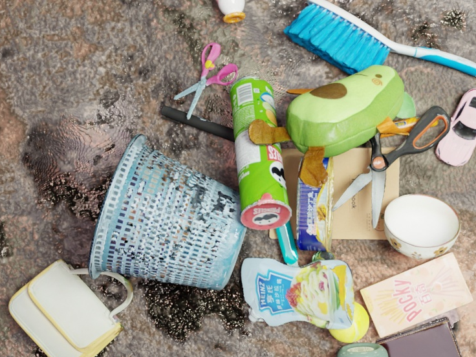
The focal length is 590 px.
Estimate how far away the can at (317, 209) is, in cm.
91.4
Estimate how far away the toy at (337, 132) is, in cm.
83.9
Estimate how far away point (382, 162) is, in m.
0.886
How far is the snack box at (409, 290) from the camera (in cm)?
93.6
